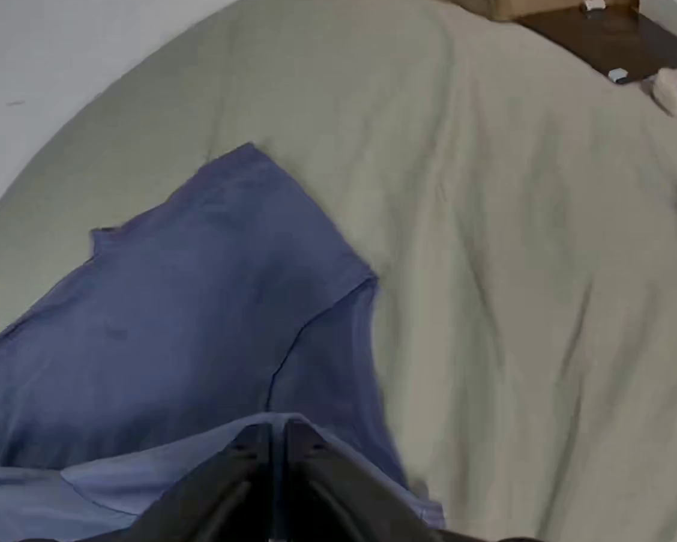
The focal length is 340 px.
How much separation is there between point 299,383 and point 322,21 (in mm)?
498

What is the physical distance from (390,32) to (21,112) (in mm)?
968

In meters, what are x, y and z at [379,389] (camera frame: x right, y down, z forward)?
(0.026, 0.070, 0.196)

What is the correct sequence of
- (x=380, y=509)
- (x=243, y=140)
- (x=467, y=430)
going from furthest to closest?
(x=243, y=140) > (x=467, y=430) > (x=380, y=509)

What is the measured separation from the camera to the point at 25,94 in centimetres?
56.4

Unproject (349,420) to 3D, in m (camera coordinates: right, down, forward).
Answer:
(0.009, 0.088, 0.191)

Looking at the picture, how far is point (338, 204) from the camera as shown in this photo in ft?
0.866

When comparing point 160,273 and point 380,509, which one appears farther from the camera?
point 160,273

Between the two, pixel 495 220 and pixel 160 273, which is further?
pixel 160 273

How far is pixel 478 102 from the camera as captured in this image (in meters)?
0.275

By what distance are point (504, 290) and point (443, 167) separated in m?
0.107

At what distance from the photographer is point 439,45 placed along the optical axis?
1.080ft

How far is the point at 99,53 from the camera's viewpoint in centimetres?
60.2

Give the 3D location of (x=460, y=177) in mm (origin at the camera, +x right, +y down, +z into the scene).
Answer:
(94, -70, 246)

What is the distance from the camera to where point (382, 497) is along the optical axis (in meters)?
0.067

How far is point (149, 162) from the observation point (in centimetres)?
38.4

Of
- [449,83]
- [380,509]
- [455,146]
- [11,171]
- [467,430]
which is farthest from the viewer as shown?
[11,171]

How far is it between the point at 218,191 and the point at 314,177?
3.75 inches

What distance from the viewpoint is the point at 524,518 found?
140 mm

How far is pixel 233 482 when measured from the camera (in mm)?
70

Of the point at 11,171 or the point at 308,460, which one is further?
the point at 11,171

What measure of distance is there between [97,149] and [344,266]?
53.2 centimetres

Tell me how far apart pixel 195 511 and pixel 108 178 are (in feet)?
1.641
